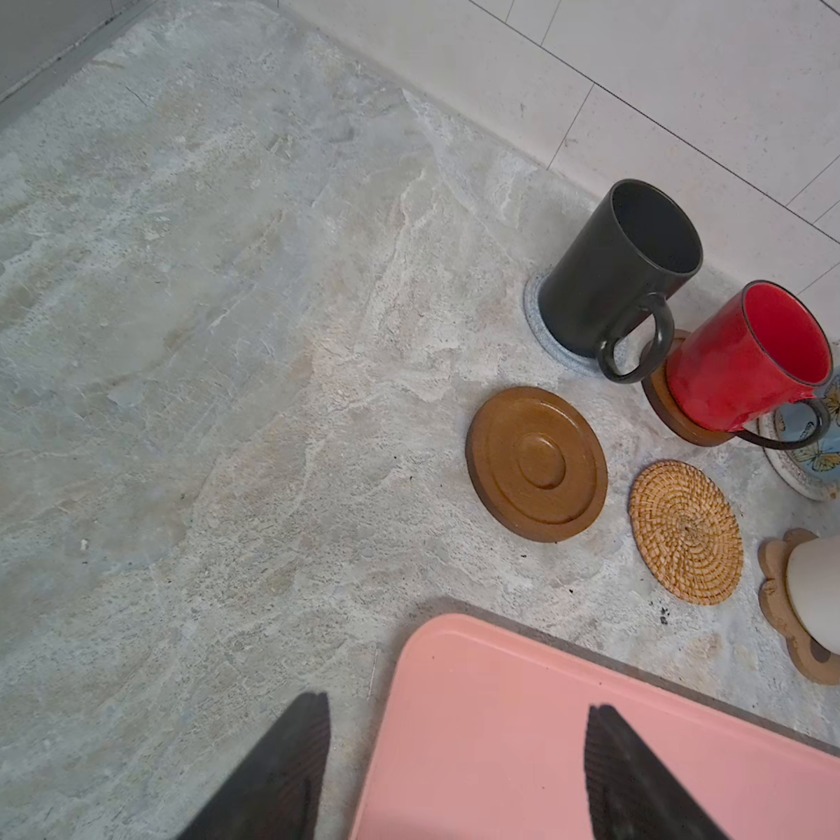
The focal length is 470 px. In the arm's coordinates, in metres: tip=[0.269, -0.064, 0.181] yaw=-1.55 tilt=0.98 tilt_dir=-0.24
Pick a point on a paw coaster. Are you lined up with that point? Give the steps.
Paw coaster: pixel (777, 574)
Spot straight below the gripper: (326, 707)
Error right in the image ≈ 0.350 m
Error up in the image ≈ 0.084 m
Image right, in the arm's axes = (cos(yaw), sin(yaw)) = (cos(-1.55), sin(-1.55)) = (0.021, -1.000)
Image up, in the arm's axes = (-sin(yaw), cos(yaw)) = (1.000, 0.021)
Move = error right × image right + error up × image up = 0.350 × (0.021, -1.000) + 0.084 × (1.000, 0.021) = (0.091, -0.348) m
New position = tip + move = (0.269, -0.064) + (0.091, -0.348) = (0.360, -0.412) m
Distance to move = √(0.091² + (-0.348)²) = 0.360 m
Lined up (within 0.02 m)? 0.360 ≥ 0.02, so no
